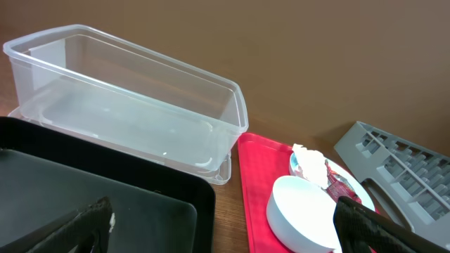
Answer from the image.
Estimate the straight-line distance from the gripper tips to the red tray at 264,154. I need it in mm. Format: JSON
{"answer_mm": 394}

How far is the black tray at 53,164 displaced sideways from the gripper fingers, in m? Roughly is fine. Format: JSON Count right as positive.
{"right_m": -0.20}

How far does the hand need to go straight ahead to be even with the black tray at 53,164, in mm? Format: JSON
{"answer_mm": 151}

